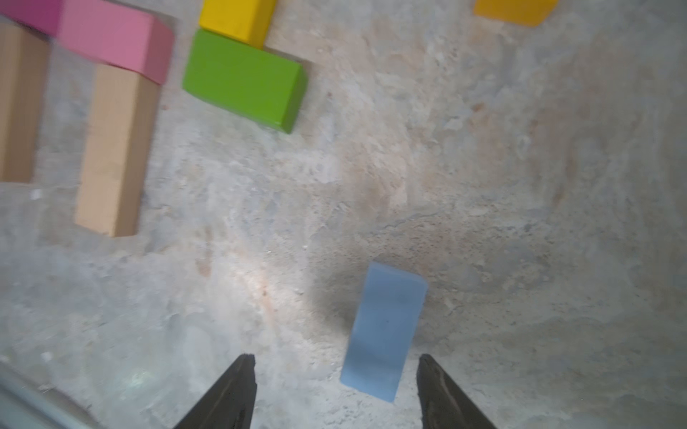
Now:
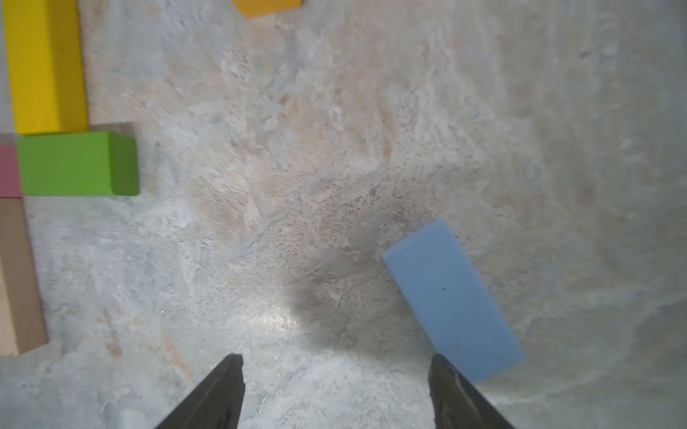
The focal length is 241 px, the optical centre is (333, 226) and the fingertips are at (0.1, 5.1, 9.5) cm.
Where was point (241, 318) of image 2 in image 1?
[347, 289]
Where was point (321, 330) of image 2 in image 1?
[422, 329]
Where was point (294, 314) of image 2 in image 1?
[402, 305]
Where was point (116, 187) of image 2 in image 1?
[284, 121]
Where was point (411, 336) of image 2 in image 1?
[507, 366]
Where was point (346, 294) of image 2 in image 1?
[461, 307]
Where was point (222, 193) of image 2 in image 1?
[377, 168]
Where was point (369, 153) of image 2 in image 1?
[539, 192]
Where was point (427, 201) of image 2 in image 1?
[575, 256]
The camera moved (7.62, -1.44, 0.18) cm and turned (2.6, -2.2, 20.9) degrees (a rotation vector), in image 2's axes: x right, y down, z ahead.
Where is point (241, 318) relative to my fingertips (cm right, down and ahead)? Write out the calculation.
Match in image 1: (347, 289)
Lens distortion: small
With the camera's turn undone = (347, 289) rotated by (-2.6, 2.2, -20.9) degrees = (380, 290)
Disparity in x = 380 - 241 = 139 px
Pixels from centre = 380 - 333 = 47 px
Depth = (focal length * move right - pixels from centre * move ahead) / disparity = (241 * 7.62 - 47 * 0.18) / 139 = (1836.42 - 8.46) / 139 = 1827.96 / 139 = 13.2 cm
Right of the camera: about -5.0 cm
Down from the camera: about 4.7 cm
From the fingertips = (right, down, depth) - fingertips = (-5.0, 4.7, 13.2) - (0.1, 5.1, 9.5) = (-5.1, -0.4, 3.7) cm
Is that point where the fingertips would close? no
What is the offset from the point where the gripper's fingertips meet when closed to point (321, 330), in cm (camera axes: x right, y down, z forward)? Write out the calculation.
Match in image 1: (422, 329)
Lens distortion: small
With the camera's turn undone = (422, 329) rotated by (-2.6, 2.2, -20.9) degrees = (468, 302)
Disparity in x = 468 - 321 = 147 px
Pixels from centre = 468 - 333 = 135 px
Depth = (focal length * move right - pixels from centre * move ahead) / disparity = (241 * 7.62 - 135 * 0.18) / 147 = (1836.42 - 24.3) / 147 = 1812.12 / 147 = 12.3 cm
Right of the camera: about -0.6 cm
Down from the camera: about 5.0 cm
From the fingertips = (right, down, depth) - fingertips = (-0.6, 5.0, 12.3) - (0.1, 5.1, 9.5) = (-0.7, -0.1, 2.8) cm
Is that point where the fingertips would close? no
